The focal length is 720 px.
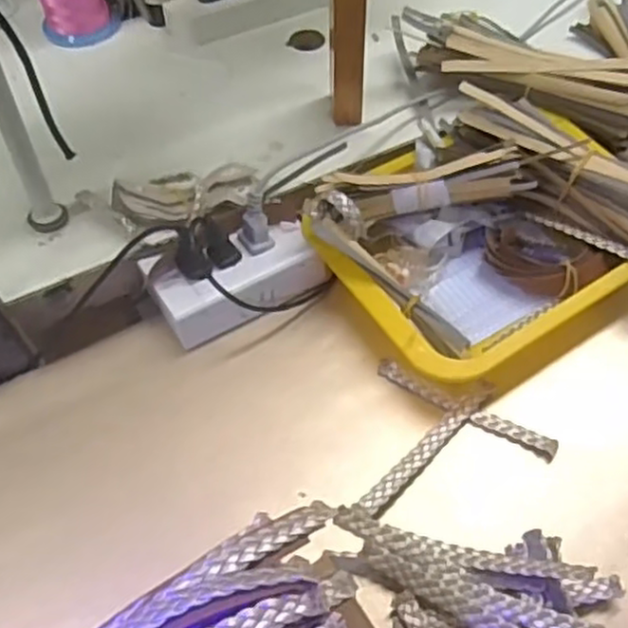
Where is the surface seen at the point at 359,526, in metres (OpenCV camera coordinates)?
(0.029, 0.132, 0.446)

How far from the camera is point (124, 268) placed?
553 millimetres

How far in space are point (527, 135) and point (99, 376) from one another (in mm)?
364

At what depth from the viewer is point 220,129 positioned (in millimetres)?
627

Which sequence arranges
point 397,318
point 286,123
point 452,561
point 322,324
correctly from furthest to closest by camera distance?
1. point 286,123
2. point 322,324
3. point 397,318
4. point 452,561

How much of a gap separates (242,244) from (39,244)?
0.147m

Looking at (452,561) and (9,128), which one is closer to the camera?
(452,561)

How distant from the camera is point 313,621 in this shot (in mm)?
310

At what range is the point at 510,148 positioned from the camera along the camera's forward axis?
0.541 meters

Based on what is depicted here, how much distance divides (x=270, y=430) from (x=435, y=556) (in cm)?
14.1

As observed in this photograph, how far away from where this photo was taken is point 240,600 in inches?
11.77

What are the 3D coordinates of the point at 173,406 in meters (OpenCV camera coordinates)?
(-0.096, 0.064, 0.515)

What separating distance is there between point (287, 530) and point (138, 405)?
208 mm

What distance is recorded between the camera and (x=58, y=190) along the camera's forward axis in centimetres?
57.5

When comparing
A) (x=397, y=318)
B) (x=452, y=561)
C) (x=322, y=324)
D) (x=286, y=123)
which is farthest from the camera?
(x=286, y=123)

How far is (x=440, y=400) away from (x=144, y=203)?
260mm

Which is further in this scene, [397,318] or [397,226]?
[397,226]

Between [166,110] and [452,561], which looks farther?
[166,110]

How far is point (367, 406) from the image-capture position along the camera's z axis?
50.5 cm

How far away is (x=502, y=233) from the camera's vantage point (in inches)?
21.77

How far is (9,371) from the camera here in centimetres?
52.4

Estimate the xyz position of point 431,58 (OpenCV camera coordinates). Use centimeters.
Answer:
(10.1, -21.9, 61.7)

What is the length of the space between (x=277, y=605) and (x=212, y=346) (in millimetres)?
262
